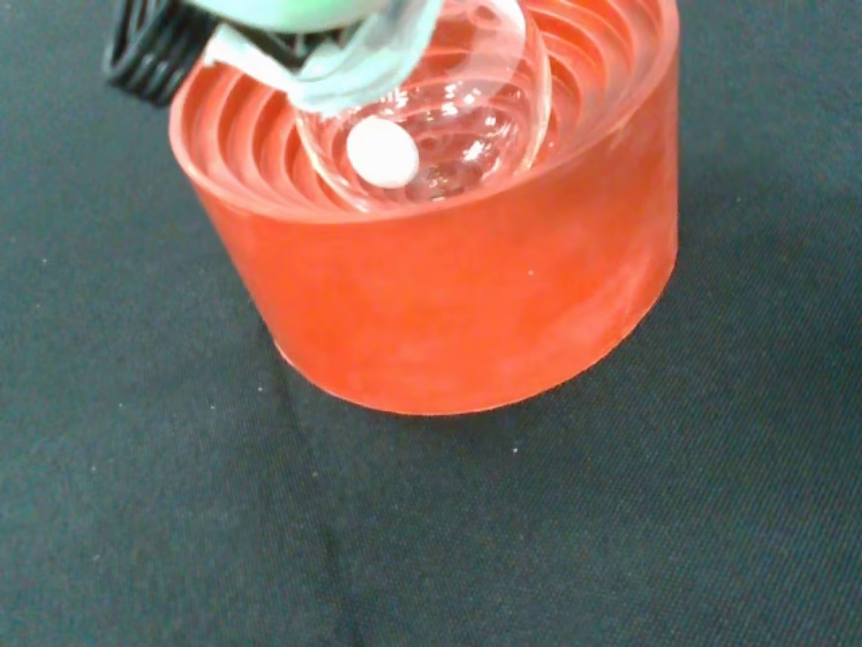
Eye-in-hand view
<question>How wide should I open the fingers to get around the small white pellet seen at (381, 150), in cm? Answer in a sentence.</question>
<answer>Measured across, the small white pellet seen at (381, 150) comes to 1.3 centimetres.</answer>
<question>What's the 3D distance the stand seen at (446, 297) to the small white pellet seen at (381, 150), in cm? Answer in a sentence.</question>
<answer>A straight line from the stand seen at (446, 297) to the small white pellet seen at (381, 150) would be 2.9 centimetres long.</answer>
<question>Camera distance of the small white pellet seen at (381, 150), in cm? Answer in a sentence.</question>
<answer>The estimated depth of the small white pellet seen at (381, 150) from the camera is 14.3 centimetres.</answer>
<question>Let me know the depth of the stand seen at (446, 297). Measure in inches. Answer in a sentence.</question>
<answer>From the lens, the stand seen at (446, 297) is about 5.3 inches away.</answer>
